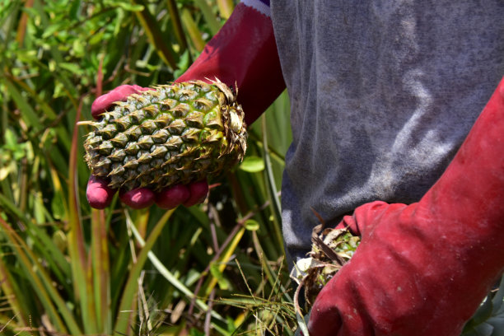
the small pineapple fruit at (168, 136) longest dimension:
6 inches
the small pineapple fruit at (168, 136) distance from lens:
27 inches
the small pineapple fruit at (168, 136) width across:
3 inches
